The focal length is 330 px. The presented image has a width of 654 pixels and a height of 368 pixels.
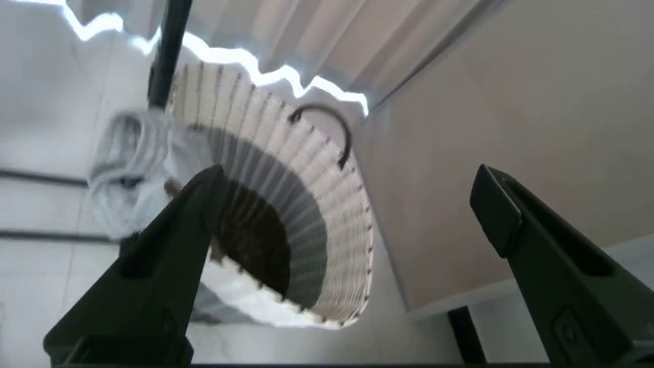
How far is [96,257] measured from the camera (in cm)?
74.3

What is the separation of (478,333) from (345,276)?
771 mm

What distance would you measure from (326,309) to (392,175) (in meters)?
0.77

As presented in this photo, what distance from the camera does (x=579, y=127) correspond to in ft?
2.70

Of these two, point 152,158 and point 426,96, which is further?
point 426,96

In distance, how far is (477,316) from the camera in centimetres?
111.0

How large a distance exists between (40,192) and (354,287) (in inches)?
28.99

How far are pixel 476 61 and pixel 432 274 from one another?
71.1 centimetres

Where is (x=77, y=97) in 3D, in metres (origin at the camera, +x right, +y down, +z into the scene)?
(-0.682, -0.234, 0.902)

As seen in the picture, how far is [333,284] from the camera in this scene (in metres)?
0.64

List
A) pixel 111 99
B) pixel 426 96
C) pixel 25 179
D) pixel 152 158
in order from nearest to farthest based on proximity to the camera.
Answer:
1. pixel 152 158
2. pixel 25 179
3. pixel 111 99
4. pixel 426 96

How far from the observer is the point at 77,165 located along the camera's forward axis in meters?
0.82

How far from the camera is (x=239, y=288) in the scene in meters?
0.48

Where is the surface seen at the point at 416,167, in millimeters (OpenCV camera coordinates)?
(337, -55, 1196)

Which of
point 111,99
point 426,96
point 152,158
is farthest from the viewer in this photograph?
point 426,96

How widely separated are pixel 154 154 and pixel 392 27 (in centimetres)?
118.2

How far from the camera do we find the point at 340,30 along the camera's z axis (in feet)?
4.20

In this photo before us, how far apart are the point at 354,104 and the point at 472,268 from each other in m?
0.97

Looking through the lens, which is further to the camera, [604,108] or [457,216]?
[457,216]

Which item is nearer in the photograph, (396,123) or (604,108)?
(604,108)

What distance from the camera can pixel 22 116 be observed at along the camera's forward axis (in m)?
0.81

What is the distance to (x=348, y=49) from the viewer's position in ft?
4.54

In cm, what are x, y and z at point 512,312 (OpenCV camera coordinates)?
(59.2, 40.8, 101.7)
